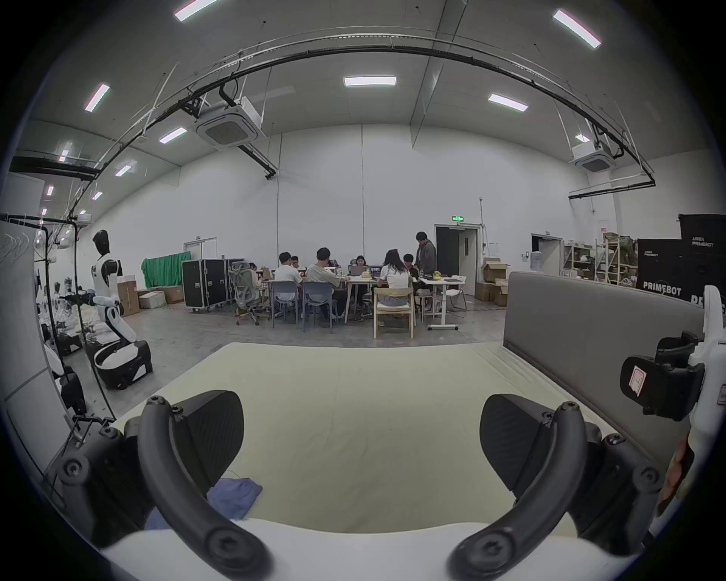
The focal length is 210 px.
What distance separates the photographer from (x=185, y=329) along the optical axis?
121.98 inches

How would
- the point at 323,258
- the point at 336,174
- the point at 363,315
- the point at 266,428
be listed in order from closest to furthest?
the point at 266,428 → the point at 323,258 → the point at 363,315 → the point at 336,174

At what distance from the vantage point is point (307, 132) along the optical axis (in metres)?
5.531

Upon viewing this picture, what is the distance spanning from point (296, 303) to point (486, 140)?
25.643 ft

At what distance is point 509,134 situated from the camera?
4.870 metres

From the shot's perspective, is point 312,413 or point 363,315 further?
point 363,315

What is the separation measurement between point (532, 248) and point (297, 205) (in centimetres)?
808.5

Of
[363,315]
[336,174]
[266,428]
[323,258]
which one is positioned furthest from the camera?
[336,174]

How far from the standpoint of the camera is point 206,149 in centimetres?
527.8

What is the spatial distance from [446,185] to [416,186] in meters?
0.947

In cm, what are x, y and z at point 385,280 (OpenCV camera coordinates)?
(31.4, -15.7, 302.8)

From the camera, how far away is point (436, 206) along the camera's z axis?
19.052ft

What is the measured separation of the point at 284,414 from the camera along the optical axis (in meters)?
0.712

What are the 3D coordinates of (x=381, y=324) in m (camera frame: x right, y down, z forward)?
(0.316, 0.571, 3.661)

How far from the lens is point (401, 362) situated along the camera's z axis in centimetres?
116.2

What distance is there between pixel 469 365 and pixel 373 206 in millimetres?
5573

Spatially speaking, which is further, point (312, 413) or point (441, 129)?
point (441, 129)

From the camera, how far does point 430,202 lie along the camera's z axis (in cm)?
579.3

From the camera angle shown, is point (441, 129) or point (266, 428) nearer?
point (266, 428)

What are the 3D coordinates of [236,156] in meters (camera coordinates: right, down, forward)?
(-4.396, -4.662, 5.635)

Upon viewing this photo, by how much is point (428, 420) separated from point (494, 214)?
7.103m

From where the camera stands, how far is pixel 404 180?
5.717 metres

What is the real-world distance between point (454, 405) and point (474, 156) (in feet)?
24.732
